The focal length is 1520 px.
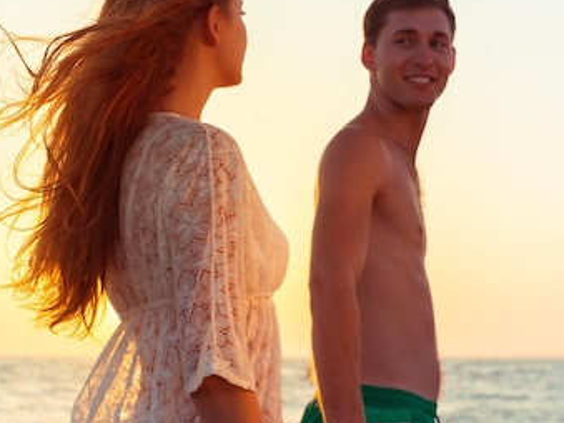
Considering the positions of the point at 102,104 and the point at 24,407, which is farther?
the point at 24,407

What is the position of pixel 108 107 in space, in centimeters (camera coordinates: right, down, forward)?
(-28, -17, 249)

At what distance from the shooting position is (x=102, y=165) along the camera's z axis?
2.51m

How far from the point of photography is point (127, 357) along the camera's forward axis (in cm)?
257

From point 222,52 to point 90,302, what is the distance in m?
0.49

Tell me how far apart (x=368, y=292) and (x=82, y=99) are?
136 cm

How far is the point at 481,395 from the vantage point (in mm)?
36662

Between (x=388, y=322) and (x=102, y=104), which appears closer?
(x=102, y=104)

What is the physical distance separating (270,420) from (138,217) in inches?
15.4

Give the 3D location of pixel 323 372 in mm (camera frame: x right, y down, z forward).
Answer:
(96, 370, 3498)

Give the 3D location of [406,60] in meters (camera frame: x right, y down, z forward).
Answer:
(0.32, -0.38, 3.86)

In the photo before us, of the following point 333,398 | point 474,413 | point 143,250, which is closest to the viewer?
point 143,250

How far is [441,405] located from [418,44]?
30889mm

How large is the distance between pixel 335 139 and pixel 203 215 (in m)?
1.48

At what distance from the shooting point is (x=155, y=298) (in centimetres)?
250

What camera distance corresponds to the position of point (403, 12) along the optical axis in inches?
155

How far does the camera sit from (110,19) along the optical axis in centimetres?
252

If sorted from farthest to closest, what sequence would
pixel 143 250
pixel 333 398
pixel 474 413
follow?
1. pixel 474 413
2. pixel 333 398
3. pixel 143 250

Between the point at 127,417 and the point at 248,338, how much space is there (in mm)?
261

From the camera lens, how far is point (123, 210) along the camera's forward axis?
8.19 ft

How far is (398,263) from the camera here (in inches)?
147

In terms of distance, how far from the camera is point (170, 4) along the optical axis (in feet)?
8.29

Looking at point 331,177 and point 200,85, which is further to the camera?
point 331,177
